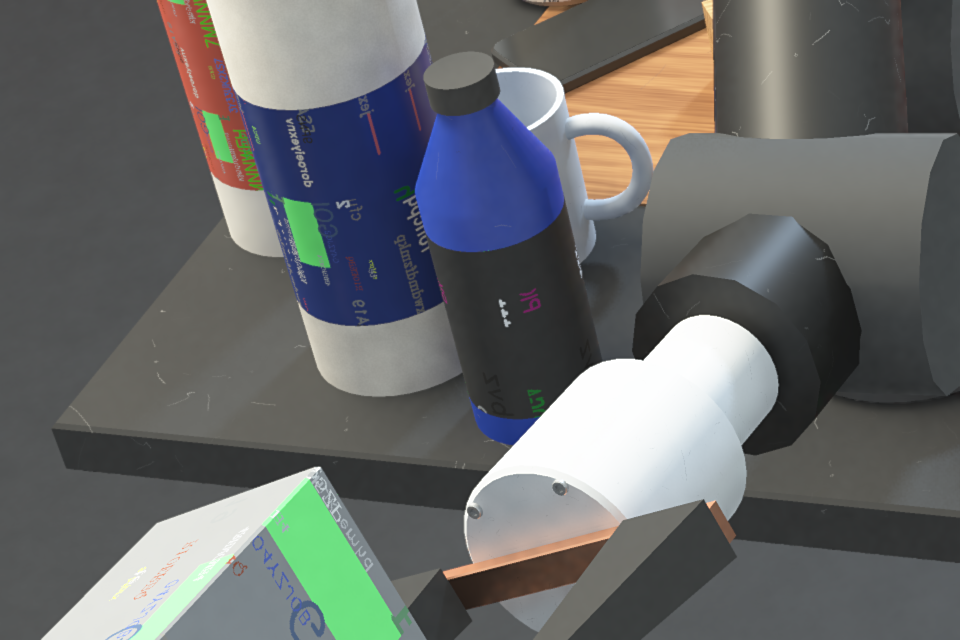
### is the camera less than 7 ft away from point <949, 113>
yep

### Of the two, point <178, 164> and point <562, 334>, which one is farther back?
point <178, 164>

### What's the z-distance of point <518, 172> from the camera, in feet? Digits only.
3.9

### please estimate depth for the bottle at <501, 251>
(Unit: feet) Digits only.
3.9

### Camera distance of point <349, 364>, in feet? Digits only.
4.3

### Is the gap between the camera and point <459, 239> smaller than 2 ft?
nope

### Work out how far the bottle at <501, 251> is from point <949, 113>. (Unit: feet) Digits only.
0.6

